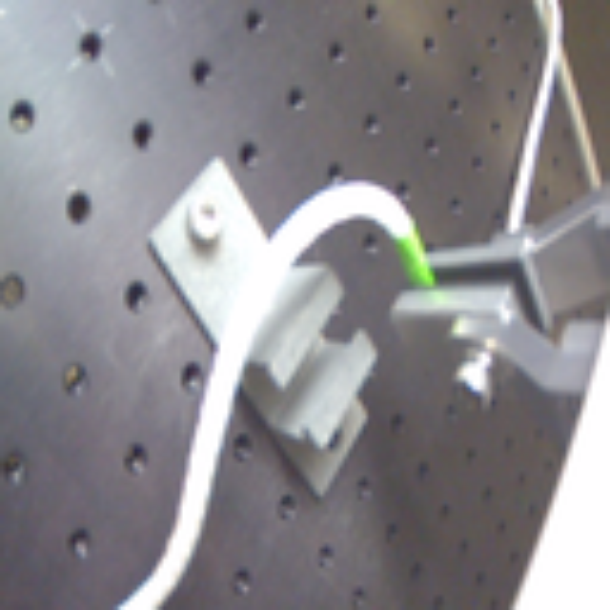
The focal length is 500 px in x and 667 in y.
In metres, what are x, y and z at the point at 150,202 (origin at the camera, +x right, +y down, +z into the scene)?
(-0.045, -0.023, 0.137)

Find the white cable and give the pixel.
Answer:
(259, 278)

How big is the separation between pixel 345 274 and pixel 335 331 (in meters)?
0.016

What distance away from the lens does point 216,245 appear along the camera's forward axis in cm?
14.6

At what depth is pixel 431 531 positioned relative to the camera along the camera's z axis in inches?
8.35

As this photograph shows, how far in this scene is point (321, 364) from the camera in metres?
0.161

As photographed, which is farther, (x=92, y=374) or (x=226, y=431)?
(x=226, y=431)

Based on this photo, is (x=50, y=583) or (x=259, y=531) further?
(x=259, y=531)

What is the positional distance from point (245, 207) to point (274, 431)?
0.054 meters

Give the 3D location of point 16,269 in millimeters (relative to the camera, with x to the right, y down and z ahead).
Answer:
(-76, -8, 115)

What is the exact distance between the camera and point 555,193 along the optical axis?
280mm

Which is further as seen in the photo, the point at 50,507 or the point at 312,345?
the point at 312,345

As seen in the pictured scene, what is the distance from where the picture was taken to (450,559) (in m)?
0.222

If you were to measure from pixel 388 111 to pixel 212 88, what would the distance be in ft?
0.251

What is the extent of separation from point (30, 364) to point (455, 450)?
178mm

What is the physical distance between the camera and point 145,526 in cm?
13.7

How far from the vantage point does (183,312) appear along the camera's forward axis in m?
0.144

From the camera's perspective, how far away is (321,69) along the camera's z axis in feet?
0.567
